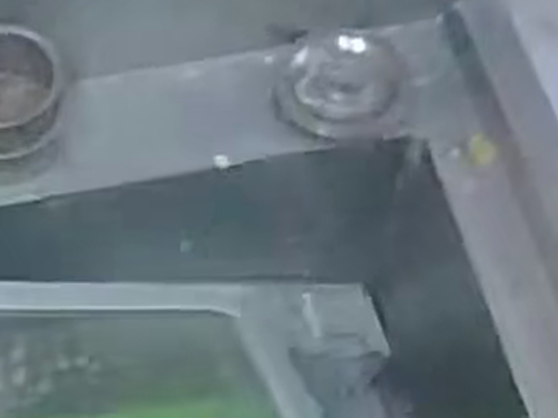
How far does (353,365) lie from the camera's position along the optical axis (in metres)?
0.92

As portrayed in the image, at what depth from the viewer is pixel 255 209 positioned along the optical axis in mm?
970

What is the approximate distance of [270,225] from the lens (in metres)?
0.97

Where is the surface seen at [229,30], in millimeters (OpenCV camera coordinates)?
(-36, -122, 829)

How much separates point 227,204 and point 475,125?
26.5 cm

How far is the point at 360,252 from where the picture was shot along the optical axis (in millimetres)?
924

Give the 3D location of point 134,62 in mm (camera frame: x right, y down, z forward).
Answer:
(-102, -103, 834)

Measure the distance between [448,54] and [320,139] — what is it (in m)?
0.11

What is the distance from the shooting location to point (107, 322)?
0.63 meters

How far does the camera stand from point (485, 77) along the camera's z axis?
784mm

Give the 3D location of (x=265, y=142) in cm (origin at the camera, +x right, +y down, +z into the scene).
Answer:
(-0.9, -4.1, 75.2)

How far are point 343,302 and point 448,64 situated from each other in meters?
0.21

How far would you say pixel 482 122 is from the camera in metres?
0.77

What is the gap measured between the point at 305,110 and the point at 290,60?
1.36 inches

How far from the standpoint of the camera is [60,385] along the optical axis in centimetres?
58.8

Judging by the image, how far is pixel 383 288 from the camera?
91.8cm
